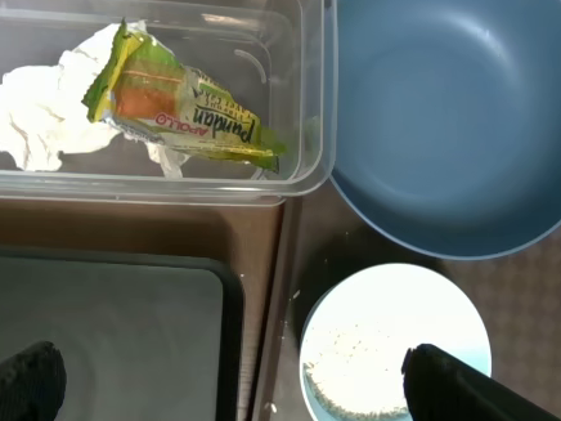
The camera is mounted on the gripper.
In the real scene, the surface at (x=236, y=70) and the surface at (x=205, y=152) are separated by 85 mm, point to point.
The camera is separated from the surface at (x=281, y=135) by 285 mm.
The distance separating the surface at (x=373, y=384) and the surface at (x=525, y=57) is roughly 271 mm.
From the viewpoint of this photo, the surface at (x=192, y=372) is 278 mm away.
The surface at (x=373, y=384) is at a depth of 300 mm.
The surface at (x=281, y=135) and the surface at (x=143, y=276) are 133 mm apart.
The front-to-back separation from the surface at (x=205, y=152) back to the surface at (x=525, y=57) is 93 mm.
